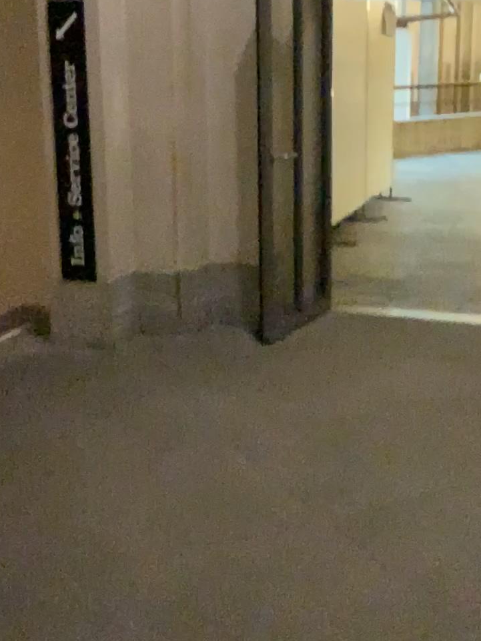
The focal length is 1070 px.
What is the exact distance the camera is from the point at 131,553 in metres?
3.63

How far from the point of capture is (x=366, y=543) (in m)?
3.69

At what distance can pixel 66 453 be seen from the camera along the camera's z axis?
4.46m

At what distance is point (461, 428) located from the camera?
4.66m
